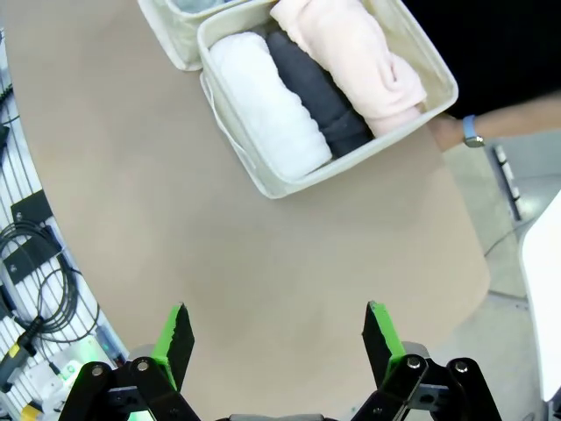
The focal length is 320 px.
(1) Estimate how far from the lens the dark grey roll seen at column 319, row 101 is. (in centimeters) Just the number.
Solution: 38.1
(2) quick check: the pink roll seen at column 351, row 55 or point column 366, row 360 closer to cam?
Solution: pink roll seen at column 351, row 55
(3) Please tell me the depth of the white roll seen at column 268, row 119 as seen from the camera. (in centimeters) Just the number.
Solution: 35.6
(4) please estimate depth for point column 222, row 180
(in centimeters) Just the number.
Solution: 43.3
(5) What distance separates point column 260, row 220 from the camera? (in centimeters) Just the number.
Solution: 44.1
